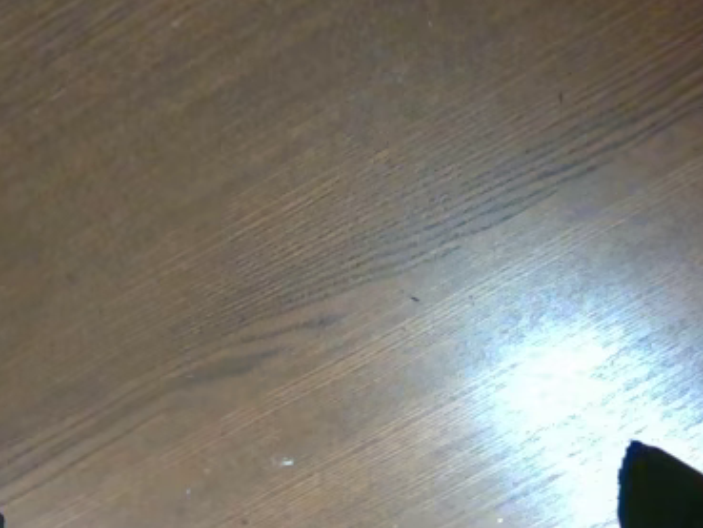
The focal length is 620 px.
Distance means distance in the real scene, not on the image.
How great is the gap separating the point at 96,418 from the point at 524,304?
0.790 ft

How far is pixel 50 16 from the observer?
0.897ft

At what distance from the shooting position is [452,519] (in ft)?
1.222

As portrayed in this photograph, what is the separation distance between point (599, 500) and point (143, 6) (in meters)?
0.374

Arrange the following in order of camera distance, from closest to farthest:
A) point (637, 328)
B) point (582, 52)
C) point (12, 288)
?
point (12, 288), point (582, 52), point (637, 328)

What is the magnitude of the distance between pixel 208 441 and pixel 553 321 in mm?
201

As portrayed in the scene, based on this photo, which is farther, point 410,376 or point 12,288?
point 410,376

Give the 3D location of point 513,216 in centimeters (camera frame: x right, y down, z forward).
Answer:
(8.4, -2.5, 33.7)

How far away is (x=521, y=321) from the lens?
0.352 m

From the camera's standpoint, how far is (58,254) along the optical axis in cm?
29.7

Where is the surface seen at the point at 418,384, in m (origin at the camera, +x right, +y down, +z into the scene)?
(0.036, 0.066, 0.349)

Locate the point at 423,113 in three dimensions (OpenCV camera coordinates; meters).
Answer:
(0.035, -0.076, 0.317)

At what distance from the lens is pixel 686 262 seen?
362 millimetres

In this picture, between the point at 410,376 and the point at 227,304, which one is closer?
the point at 227,304

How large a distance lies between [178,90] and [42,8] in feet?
0.237

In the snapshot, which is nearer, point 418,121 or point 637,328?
point 418,121

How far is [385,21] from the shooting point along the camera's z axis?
304 mm

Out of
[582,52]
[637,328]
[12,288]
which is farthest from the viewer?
[637,328]

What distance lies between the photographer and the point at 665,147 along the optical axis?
1.131 ft

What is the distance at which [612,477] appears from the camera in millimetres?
385

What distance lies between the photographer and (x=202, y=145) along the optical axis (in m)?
0.300

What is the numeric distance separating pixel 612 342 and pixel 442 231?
11.9 cm

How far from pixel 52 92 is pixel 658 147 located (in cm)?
31.0
